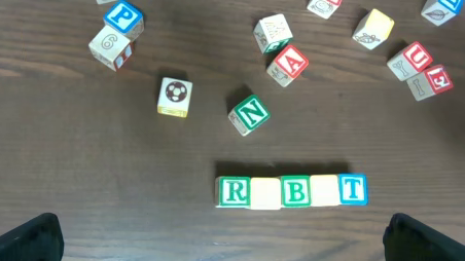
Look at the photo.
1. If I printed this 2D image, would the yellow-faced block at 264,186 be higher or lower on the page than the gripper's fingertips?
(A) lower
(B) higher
B
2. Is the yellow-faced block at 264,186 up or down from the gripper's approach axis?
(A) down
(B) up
A
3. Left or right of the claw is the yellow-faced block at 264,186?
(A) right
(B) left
A
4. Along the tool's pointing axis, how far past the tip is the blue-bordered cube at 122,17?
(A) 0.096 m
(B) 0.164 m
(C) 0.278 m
C
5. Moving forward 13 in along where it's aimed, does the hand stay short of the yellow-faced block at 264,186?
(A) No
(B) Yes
A
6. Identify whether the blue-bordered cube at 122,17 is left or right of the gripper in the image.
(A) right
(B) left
B
